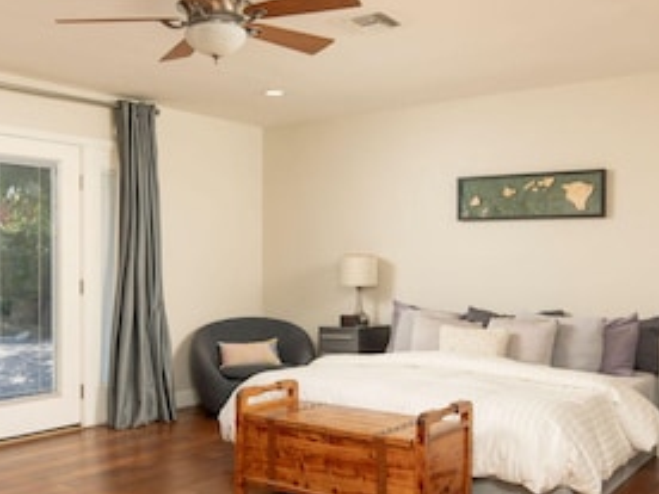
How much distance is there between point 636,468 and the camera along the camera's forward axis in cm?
476

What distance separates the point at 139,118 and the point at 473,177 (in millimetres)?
2712

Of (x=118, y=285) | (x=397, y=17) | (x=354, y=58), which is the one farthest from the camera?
(x=118, y=285)

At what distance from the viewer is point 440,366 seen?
4901 mm

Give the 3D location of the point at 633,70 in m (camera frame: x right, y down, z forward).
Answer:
(2.08, -1.21, 5.35)

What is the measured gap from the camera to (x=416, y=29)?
4.35 metres

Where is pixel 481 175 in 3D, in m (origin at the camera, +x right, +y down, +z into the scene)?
(1.20, -0.58, 6.22)

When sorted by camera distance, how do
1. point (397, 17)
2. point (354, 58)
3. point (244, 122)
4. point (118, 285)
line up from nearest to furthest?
point (397, 17)
point (354, 58)
point (118, 285)
point (244, 122)

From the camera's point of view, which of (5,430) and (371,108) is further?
(371,108)

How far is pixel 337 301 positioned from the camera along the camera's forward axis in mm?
7056

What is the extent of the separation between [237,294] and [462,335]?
104 inches

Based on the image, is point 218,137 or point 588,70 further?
point 218,137

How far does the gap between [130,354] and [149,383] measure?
0.28 m

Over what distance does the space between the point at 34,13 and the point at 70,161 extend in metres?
1.93

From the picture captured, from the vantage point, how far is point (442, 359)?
196 inches

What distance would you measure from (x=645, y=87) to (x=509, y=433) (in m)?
2.95

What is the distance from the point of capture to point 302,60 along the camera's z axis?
5.00 m

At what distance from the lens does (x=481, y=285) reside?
620 cm

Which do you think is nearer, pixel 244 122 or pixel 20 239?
pixel 20 239

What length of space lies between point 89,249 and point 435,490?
3.47 metres

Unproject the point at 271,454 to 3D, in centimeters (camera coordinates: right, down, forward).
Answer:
(-31, 109, 406)

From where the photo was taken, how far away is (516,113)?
238 inches

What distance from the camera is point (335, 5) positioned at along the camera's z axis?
3.01m
